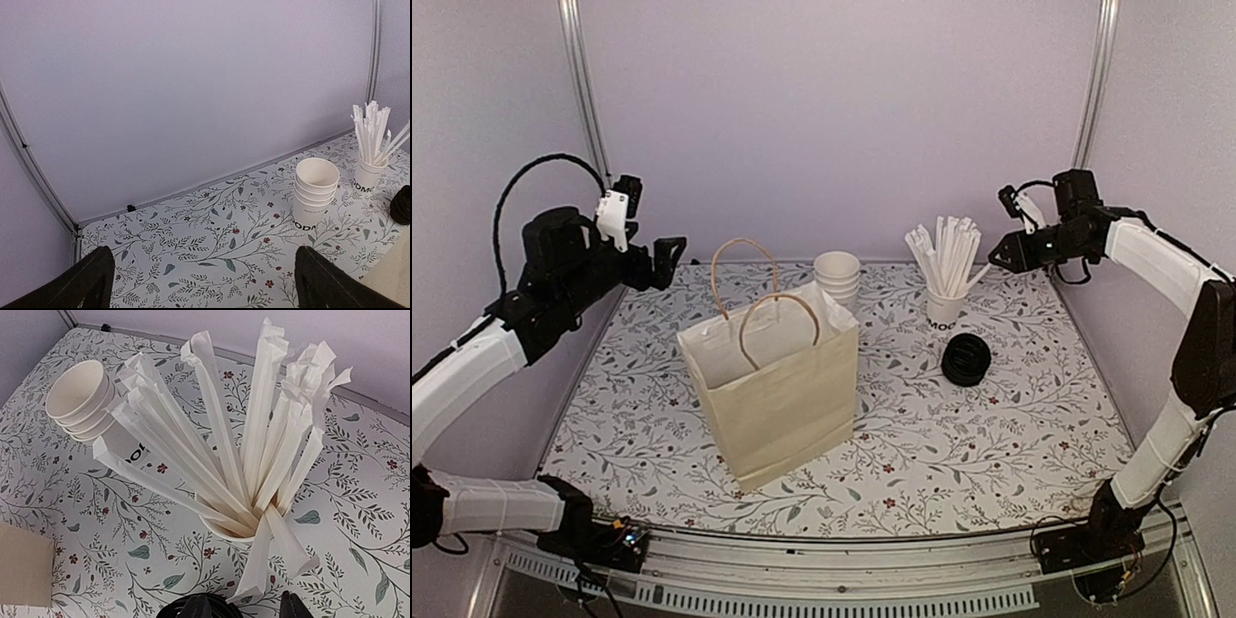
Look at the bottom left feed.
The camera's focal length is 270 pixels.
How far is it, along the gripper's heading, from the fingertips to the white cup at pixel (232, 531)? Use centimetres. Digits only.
12.9
